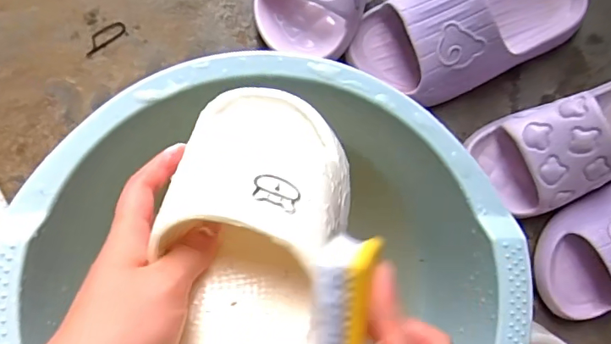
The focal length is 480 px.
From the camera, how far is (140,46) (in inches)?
19.51

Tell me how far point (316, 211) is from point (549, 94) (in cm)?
39.1

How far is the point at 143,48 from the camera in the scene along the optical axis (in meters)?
0.496

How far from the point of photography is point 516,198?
49.4 cm

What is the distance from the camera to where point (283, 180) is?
0.827 feet

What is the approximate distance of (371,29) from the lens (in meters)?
0.503

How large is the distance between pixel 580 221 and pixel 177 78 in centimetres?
41.0

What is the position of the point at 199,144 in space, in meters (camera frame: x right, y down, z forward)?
(-0.062, -0.016, 0.287)

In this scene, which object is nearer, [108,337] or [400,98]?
[108,337]

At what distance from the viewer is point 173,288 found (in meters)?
0.229

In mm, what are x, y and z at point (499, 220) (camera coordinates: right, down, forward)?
(143, 36, 353)

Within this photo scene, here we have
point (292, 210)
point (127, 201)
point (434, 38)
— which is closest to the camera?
point (292, 210)

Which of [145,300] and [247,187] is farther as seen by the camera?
[247,187]

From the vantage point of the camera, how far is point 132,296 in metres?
0.219

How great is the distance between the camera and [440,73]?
48.0 centimetres

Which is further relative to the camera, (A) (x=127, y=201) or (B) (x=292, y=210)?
(A) (x=127, y=201)

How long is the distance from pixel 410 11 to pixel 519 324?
295 mm

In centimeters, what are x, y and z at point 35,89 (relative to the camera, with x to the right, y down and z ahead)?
(-26.5, -8.0, 48.5)

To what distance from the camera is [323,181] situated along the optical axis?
10.64 inches

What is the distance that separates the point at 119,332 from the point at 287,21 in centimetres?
36.3

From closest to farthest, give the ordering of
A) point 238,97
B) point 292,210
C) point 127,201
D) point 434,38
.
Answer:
point 292,210
point 127,201
point 238,97
point 434,38

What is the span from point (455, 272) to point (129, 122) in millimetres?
283

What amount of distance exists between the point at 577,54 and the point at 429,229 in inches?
10.88
